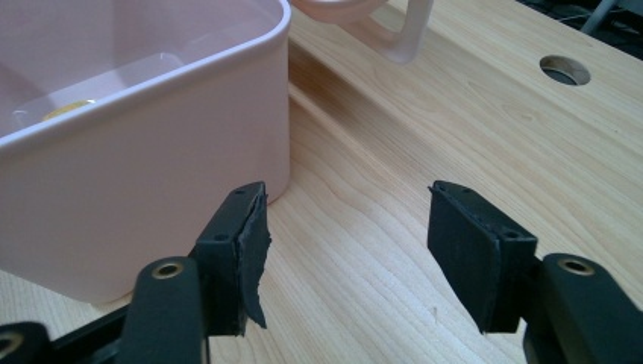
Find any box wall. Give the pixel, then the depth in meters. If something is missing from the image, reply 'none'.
x=138, y=173, 0.14 m

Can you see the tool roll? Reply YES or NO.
NO

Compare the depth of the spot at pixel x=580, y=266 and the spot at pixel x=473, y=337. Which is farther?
The more distant is the spot at pixel x=473, y=337.

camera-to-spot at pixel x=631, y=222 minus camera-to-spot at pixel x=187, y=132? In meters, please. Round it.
0.10 m.

